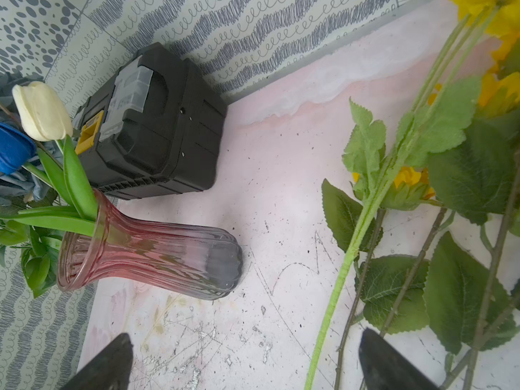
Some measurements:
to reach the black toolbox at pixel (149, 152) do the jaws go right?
No
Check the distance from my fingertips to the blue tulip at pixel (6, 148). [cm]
24.2 centimetres
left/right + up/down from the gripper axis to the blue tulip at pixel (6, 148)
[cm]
Left: 19.7 centimetres, up: 4.1 centimetres
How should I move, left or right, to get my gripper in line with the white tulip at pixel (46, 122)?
Left
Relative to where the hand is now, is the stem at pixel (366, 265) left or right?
Right
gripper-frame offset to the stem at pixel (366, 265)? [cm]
Right: 12.6 centimetres, down: 7.3 centimetres, forward: 13.6 centimetres
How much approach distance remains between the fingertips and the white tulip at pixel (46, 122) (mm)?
142 millimetres
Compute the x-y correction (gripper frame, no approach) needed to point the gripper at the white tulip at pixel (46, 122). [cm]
Left: 16.3 centimetres, up: 5.8 centimetres
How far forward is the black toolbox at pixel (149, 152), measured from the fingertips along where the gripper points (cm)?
29.9 centimetres
